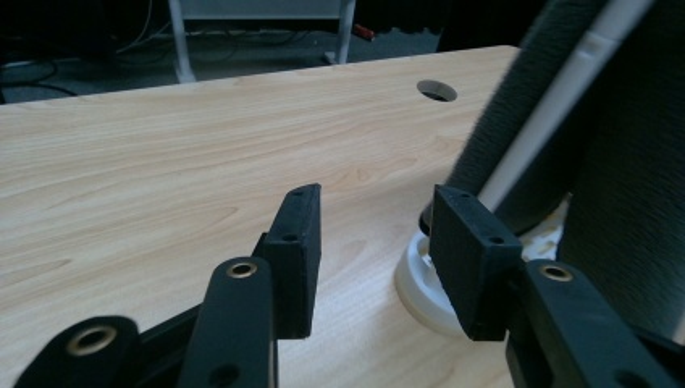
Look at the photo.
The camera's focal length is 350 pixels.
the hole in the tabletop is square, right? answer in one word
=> round
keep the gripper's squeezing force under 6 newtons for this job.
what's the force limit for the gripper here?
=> under 6 newtons
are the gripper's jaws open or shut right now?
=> the jaws are open, with a gap between them.
The white rod seen at (558, 97) and point (34, 84): which is further from the camera?
=> point (34, 84)
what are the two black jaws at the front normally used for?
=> they're used for gripping and picking things up.
